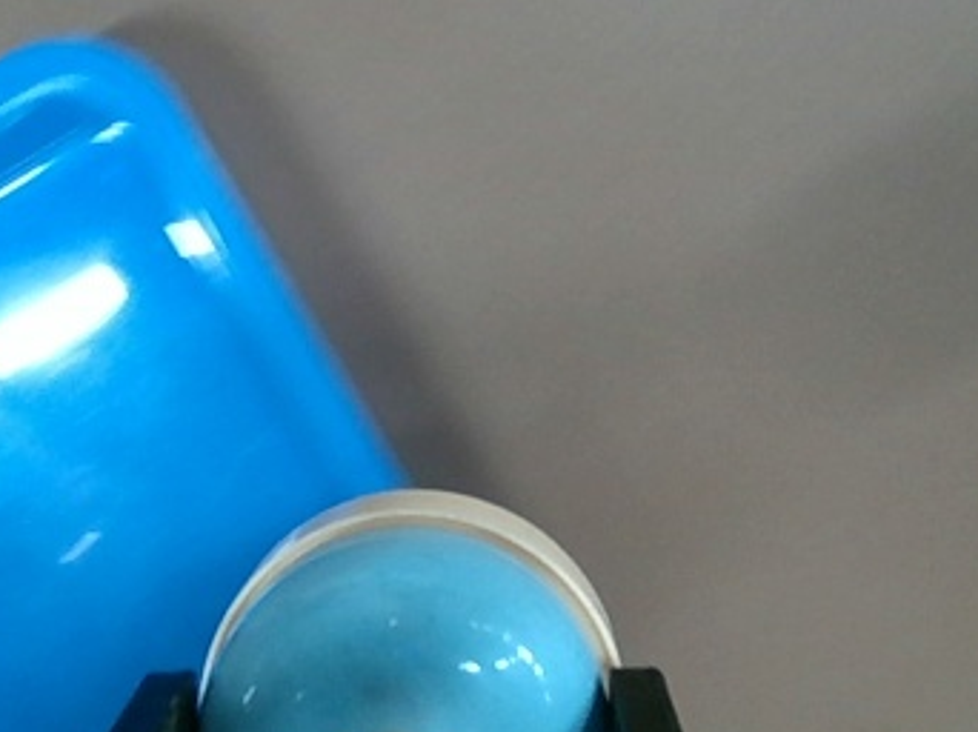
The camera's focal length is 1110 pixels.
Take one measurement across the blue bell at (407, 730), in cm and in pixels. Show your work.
Actual size ~ 5.3 cm
Endpoints: (201, 730), (604, 730)
Apparent size = 604 - 201 = 403 px
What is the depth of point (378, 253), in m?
0.336
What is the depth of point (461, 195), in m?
0.330
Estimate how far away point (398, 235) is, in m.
0.334
